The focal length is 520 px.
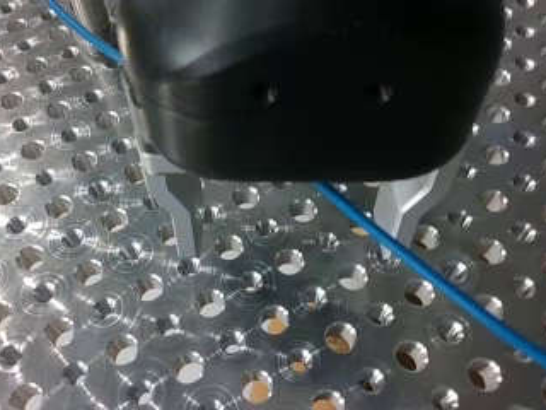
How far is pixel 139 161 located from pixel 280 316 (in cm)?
7.7

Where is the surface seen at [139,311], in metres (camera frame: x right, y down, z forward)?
(-0.041, 0.032, 0.155)

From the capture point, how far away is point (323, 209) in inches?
6.95

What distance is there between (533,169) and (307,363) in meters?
0.11

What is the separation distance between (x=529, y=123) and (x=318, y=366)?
0.403ft

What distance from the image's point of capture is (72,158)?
18.7cm

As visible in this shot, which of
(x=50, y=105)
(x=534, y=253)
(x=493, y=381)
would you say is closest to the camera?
(x=493, y=381)

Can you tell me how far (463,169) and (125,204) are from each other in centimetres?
11.9

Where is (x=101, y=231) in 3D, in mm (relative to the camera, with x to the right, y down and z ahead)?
(-57, 9, 170)

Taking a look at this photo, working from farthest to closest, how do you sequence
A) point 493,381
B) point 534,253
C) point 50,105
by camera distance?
point 50,105, point 534,253, point 493,381

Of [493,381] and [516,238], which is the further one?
[516,238]

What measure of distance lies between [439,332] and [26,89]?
0.18m

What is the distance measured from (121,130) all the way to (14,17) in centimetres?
8.6

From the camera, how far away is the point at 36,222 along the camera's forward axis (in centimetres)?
17.2

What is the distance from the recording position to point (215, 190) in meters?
0.18

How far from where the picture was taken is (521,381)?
146 mm

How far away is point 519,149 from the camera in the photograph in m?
0.19

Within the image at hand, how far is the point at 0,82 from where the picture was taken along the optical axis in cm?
20.7

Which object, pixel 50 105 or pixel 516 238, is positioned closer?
pixel 516 238

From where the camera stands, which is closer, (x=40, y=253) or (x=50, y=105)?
(x=40, y=253)

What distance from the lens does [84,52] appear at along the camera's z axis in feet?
0.71

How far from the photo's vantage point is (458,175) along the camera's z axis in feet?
0.61

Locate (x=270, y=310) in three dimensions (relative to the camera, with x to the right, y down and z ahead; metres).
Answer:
(-0.001, 0.032, 0.157)
